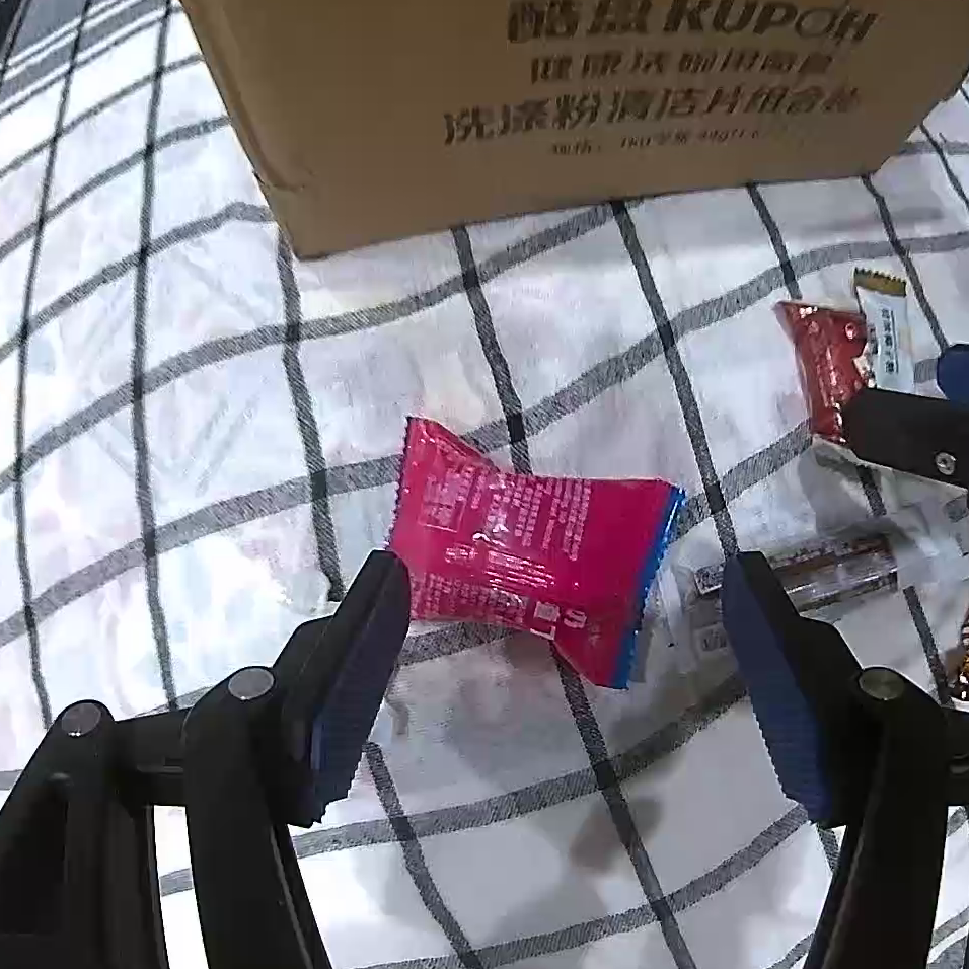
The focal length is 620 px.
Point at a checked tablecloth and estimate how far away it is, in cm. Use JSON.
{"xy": [97, 364], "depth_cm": 17.5}
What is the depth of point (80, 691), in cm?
14.2
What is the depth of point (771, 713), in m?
0.088
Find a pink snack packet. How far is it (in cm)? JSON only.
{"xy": [531, 550], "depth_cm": 15.1}
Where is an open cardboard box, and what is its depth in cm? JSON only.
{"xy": [573, 18], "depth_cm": 12.2}
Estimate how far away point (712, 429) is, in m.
0.194
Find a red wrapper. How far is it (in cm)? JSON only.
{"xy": [822, 359], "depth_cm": 18.9}
